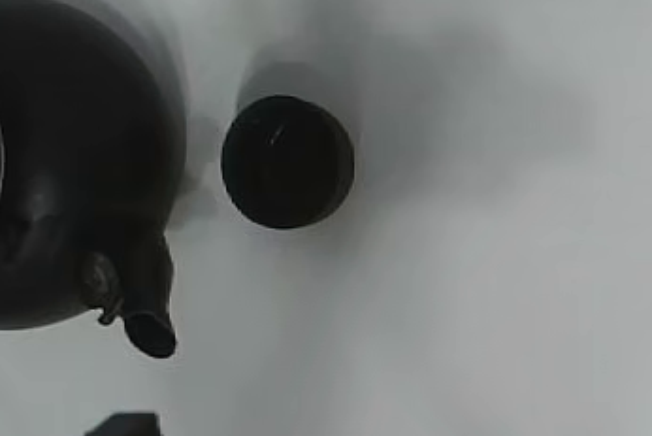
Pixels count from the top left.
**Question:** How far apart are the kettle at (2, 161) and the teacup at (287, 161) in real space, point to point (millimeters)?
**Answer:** Close to 107 mm.

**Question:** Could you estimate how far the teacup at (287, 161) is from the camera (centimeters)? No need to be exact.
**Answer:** Roughly 39 cm.

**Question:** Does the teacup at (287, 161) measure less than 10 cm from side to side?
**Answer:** Yep.

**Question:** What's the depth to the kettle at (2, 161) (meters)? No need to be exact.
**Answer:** About 0.34 m from the camera.

